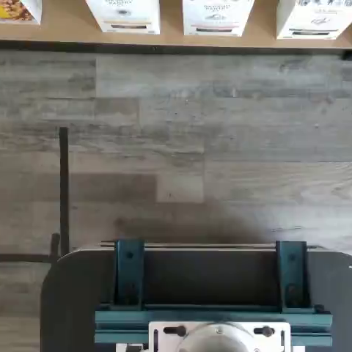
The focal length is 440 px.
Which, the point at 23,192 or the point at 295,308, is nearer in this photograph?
the point at 295,308

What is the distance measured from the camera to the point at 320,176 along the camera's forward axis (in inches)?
38.65

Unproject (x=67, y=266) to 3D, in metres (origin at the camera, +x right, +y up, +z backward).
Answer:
(-0.160, -0.133, -0.651)

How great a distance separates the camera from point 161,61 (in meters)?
1.00

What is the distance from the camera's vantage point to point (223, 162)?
3.242 feet

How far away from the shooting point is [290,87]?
3.246ft

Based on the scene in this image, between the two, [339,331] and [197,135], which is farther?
[197,135]

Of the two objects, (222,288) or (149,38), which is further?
(149,38)

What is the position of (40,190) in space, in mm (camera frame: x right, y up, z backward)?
(-306, -32, -1003)

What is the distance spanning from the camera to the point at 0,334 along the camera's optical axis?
100.1 cm

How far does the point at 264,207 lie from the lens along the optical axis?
98.3 cm

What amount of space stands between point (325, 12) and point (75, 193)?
623 mm

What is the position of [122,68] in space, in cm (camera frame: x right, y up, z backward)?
(-12.0, 24.2, -100.2)

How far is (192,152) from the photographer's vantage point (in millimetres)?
991

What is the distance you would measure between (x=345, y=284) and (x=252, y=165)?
39.4 cm

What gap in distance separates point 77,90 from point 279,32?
45.4cm

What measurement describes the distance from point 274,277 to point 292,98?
19.12 inches

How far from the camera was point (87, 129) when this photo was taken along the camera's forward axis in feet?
3.29

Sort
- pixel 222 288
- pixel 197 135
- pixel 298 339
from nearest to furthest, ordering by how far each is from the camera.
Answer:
pixel 298 339 < pixel 222 288 < pixel 197 135

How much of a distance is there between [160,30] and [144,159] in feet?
0.91

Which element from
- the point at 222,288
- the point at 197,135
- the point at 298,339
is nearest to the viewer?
the point at 298,339

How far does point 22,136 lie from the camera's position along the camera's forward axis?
1.01m

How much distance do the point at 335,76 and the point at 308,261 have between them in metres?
0.51
